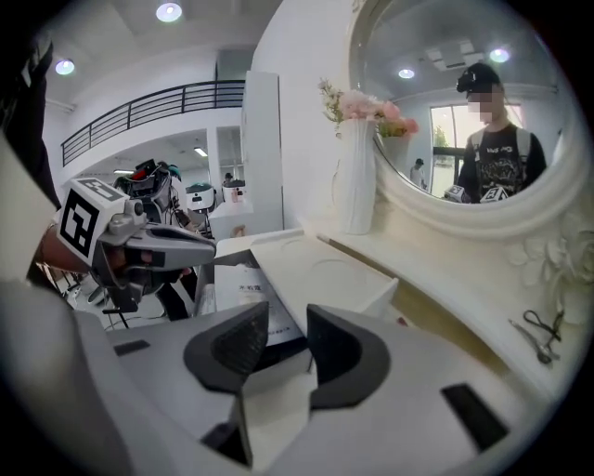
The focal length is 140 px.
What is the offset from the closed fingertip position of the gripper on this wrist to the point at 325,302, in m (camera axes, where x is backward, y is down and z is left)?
(-0.041, 0.020, -0.046)

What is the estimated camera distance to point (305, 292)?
0.167 m

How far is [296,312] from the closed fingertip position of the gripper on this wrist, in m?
0.045

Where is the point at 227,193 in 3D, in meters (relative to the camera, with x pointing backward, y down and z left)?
(-2.218, -0.745, 1.063)

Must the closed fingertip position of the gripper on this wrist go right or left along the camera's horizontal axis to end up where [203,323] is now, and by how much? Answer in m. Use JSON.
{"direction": "left", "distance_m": 0.039}

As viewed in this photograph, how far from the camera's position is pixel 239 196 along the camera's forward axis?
71.42 inches

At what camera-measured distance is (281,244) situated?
30.3 cm

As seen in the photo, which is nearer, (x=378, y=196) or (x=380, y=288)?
(x=380, y=288)

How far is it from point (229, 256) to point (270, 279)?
5.39 inches

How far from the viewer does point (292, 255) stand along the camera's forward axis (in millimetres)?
258

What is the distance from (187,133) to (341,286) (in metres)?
3.935

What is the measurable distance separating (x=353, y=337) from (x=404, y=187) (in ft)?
0.978

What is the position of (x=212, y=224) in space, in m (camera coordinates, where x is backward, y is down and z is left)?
(-1.027, -0.104, 0.621)

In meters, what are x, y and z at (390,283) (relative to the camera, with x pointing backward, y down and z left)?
(-0.154, 0.059, -0.130)

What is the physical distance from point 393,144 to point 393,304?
363 millimetres

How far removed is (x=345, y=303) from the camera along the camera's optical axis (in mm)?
142

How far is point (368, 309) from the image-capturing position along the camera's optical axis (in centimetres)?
12.7

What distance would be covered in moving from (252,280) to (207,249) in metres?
0.107

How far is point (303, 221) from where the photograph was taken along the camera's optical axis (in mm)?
419

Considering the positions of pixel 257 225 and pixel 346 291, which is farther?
pixel 257 225

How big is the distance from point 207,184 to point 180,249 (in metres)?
2.700

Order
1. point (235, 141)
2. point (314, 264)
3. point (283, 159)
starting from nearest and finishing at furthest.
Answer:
point (314, 264) → point (283, 159) → point (235, 141)

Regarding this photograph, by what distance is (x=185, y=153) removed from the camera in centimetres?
310.2

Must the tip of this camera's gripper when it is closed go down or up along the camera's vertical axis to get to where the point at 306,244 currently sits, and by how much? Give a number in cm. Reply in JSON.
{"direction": "up", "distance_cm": 3.9}

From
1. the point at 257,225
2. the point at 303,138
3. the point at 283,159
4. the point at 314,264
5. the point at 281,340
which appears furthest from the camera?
the point at 257,225

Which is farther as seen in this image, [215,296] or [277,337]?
[215,296]

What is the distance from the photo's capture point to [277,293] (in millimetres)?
172
